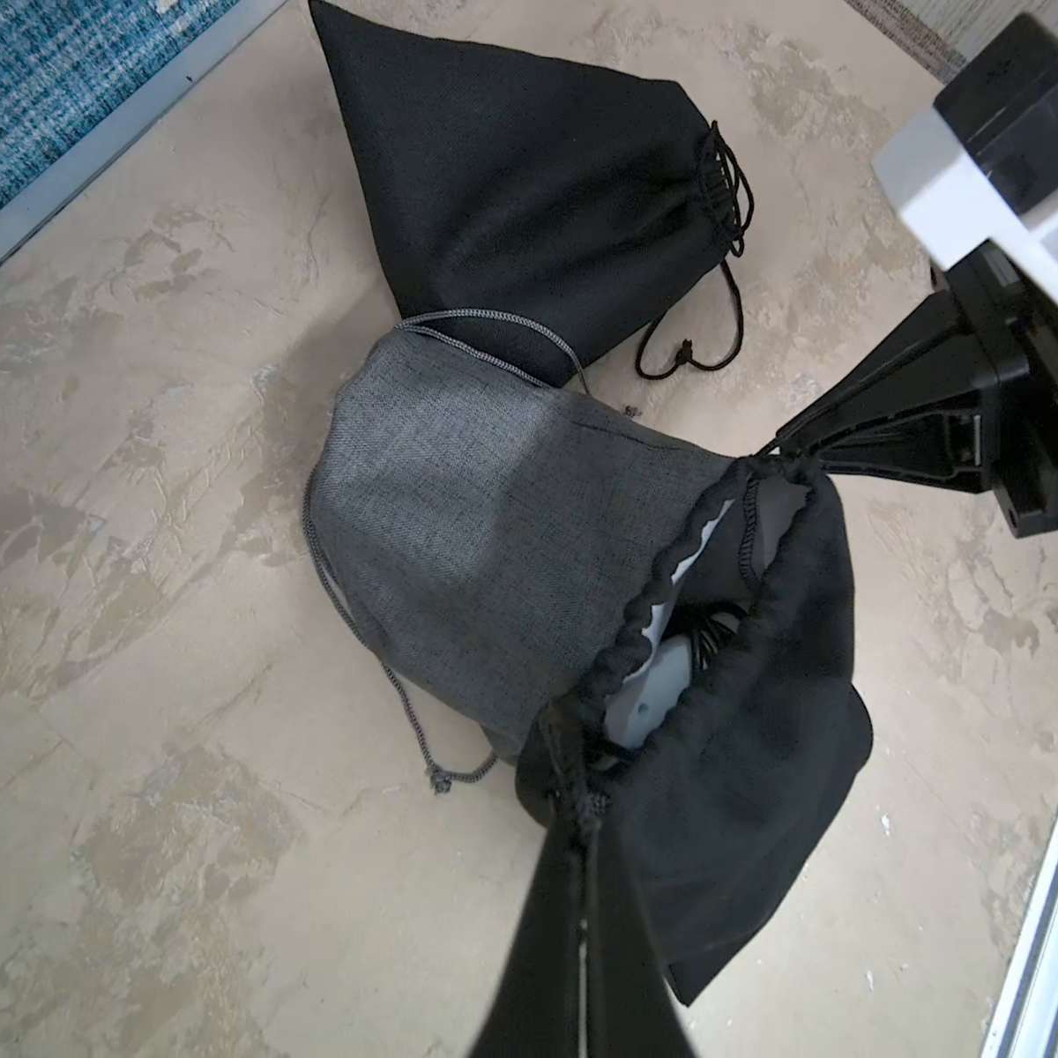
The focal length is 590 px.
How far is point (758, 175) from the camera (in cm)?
44.3
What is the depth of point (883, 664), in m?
0.387
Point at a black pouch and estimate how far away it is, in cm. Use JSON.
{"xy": [552, 182], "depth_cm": 30.2}
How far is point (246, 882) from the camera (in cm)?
29.2
